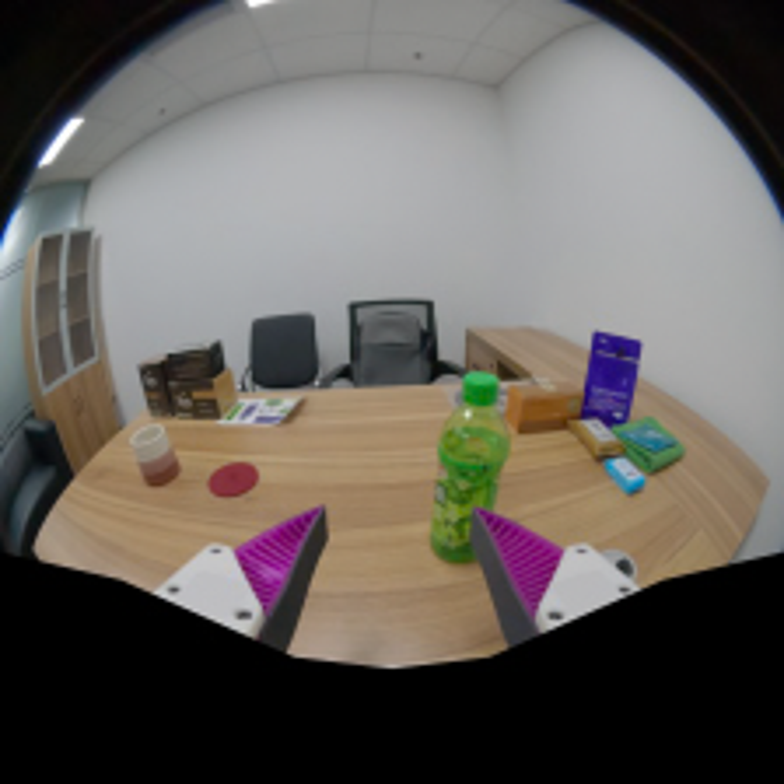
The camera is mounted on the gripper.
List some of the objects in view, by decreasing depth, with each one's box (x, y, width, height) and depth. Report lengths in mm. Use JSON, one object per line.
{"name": "black office chair", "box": [242, 312, 76, 80], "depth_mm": 1487}
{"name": "black office chair", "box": [322, 298, 144, 90], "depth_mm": 1297}
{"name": "white booklet", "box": [220, 399, 81, 28], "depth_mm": 649}
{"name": "black and brown box", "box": [168, 368, 70, 52], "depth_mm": 587}
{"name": "black and brown box", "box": [140, 354, 32, 62], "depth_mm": 566}
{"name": "black and brown box", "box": [168, 340, 56, 42], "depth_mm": 563}
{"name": "black and brown box", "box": [504, 378, 80, 56], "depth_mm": 515}
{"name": "purple package", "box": [581, 332, 59, 95], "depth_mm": 499}
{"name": "red round coaster", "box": [210, 462, 49, 35], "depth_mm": 422}
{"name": "white and pink cup", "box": [130, 424, 48, 62], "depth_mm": 363}
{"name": "blue small packet", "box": [606, 458, 38, 36], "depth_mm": 352}
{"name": "green plastic bottle", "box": [430, 371, 81, 193], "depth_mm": 228}

